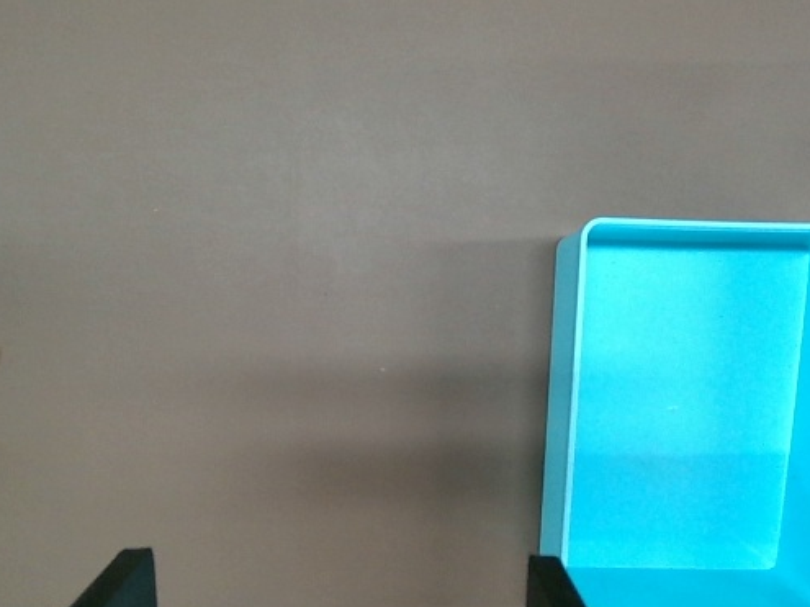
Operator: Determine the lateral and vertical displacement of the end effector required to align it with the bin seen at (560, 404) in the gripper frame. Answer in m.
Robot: Right: 0.150 m, then down: 0.031 m.
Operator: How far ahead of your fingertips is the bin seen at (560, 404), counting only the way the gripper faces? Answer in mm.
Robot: 337 mm.
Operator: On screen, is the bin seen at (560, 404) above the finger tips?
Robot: Yes.
